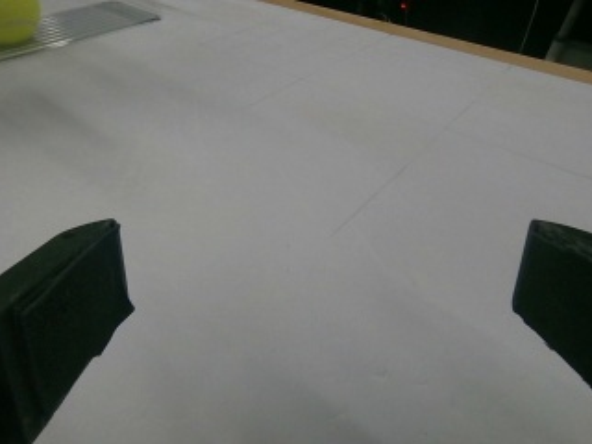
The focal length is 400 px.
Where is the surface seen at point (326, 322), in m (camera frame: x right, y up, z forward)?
(0.012, -0.039, 0.155)

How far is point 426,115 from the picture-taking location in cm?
28.3

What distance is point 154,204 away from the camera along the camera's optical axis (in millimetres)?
202

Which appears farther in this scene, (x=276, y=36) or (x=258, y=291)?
(x=276, y=36)

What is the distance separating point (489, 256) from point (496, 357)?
0.174 ft

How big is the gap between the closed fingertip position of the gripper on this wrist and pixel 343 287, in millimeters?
61

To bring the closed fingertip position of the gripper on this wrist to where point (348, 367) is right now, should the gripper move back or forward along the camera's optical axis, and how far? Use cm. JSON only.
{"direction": "forward", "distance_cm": 3.0}

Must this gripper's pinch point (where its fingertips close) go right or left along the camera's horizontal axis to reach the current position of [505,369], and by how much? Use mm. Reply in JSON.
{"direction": "right", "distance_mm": 69}

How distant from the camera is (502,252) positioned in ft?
0.615

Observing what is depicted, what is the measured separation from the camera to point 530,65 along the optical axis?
37.9 centimetres

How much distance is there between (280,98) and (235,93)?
34 millimetres

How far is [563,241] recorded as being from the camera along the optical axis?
8.1 cm

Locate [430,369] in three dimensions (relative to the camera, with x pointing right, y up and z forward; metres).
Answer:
(0.047, -0.052, 0.143)

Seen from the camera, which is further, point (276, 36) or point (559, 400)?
point (276, 36)

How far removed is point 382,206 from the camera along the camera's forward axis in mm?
208

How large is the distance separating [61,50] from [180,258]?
0.285 m

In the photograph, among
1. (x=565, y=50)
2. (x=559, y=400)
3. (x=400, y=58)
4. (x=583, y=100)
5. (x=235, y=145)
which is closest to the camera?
(x=559, y=400)

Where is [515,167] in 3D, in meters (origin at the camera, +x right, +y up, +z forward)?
(0.129, 0.032, 0.240)

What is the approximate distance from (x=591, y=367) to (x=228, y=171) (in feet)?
0.603

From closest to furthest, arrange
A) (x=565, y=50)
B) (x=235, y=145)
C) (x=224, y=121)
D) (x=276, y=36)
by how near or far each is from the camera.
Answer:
1. (x=235, y=145)
2. (x=224, y=121)
3. (x=276, y=36)
4. (x=565, y=50)

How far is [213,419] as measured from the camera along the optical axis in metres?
0.127

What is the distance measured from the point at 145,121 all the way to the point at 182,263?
0.132m

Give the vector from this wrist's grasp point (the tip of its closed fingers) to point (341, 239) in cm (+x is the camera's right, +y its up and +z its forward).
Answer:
(1.5, -0.2, 7.7)

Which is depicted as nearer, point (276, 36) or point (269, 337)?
point (269, 337)

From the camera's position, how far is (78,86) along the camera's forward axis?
0.972 ft

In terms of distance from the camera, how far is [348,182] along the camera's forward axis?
0.222m

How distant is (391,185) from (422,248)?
48mm
